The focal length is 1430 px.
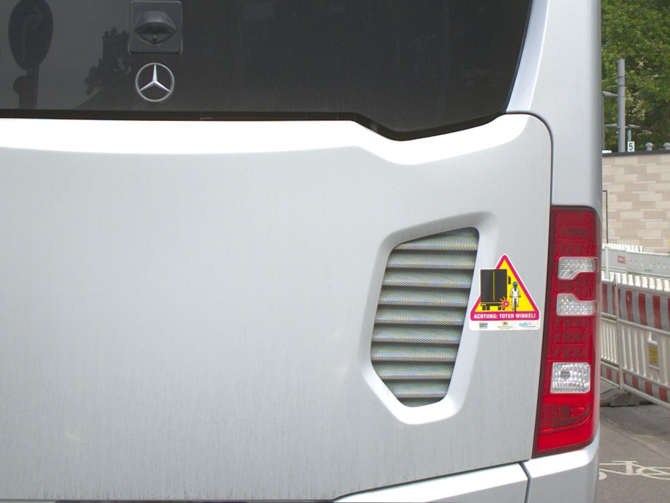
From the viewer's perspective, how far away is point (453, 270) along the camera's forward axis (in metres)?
3.95

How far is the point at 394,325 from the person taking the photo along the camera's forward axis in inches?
152

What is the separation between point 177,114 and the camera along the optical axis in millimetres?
3814

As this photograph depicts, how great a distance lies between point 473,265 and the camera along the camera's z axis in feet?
12.7

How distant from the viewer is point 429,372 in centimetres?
386

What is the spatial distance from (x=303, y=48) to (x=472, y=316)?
84 centimetres

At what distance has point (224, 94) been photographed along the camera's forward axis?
3.80 m

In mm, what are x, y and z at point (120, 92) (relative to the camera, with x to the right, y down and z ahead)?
(-567, -420, 3797)

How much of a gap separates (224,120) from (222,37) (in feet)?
0.73

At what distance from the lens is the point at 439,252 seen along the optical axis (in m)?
3.85

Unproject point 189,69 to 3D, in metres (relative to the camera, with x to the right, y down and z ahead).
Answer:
(-0.39, -0.48, 3.81)

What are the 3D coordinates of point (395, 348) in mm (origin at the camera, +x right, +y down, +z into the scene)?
(161, 259, 3863)

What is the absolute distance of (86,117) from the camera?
12.5ft

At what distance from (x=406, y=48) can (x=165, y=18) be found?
0.65 metres

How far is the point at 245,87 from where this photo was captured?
3826 millimetres

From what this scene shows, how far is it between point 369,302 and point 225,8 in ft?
2.84

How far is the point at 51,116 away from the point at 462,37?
112cm

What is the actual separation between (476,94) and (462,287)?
1.70 ft
